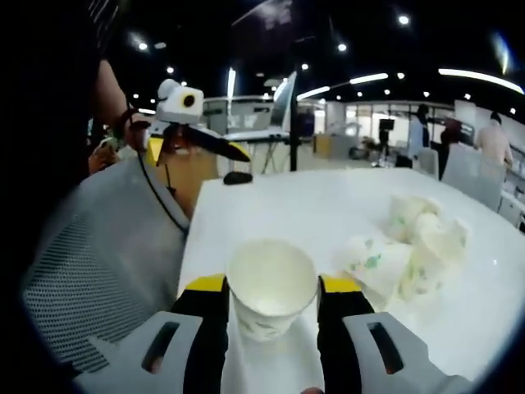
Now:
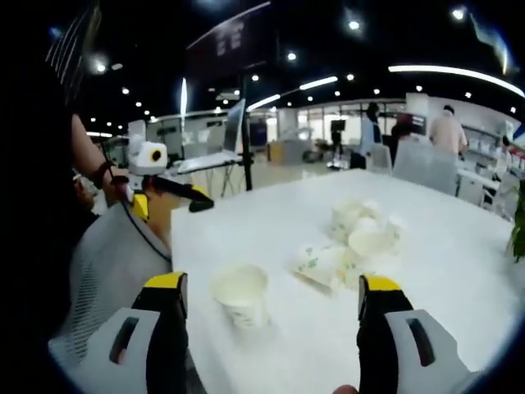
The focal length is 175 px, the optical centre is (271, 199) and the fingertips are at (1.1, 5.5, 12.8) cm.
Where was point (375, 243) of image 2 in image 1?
[449, 244]
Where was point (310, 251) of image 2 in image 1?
[370, 245]
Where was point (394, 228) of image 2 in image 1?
[462, 231]
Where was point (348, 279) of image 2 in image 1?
[405, 290]
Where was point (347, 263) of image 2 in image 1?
[413, 268]
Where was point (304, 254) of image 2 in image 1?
[362, 247]
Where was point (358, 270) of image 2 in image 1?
[427, 279]
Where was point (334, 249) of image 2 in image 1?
[400, 246]
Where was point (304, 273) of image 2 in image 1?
[355, 274]
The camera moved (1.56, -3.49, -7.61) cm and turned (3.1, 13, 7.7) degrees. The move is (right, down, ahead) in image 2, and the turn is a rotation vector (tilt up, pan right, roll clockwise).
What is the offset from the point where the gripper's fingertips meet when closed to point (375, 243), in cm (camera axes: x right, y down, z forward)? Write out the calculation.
Match in image 1: (449, 244)
Lens distortion: too large to triangulate
Depth ≈ 23.1 cm
Right of the camera ≈ 16.2 cm
Down from the camera ≈ 6.8 cm
From the fingertips = (right, down, depth) - fingertips = (16.2, 6.8, 23.1) - (1.1, 5.5, 12.8) = (15.1, 1.3, 10.3) cm
Would the fingertips close on that exact spot? no
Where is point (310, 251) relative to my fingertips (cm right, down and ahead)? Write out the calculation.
Match in image 1: (370, 245)
Lens distortion: too large to triangulate
Depth ≈ 26.8 cm
Right of the camera ≈ 6.3 cm
Down from the camera ≈ 8.3 cm
From the fingertips = (right, down, depth) - fingertips = (6.3, 8.3, 26.8) - (1.1, 5.5, 12.8) = (5.2, 2.8, 14.0) cm
Would the fingertips close on that exact spot? no
